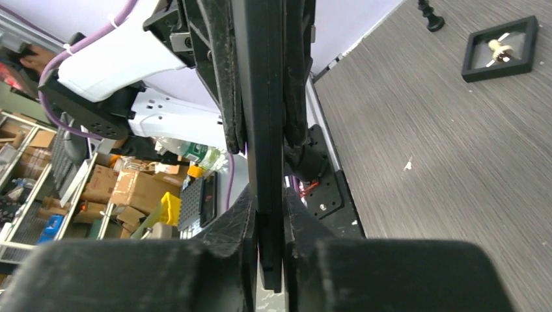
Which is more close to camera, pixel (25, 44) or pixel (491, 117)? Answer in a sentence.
Pixel (491, 117) is in front.
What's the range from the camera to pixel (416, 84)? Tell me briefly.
446 millimeters, roughly.
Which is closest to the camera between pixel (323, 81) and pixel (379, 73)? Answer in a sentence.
Pixel (379, 73) is closest.
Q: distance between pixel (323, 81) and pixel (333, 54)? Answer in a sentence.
My estimate is 117 millimeters.
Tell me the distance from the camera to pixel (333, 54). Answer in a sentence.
I'd estimate 707 millimeters.
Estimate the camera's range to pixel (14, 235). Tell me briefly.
Roughly 2639 millimeters.
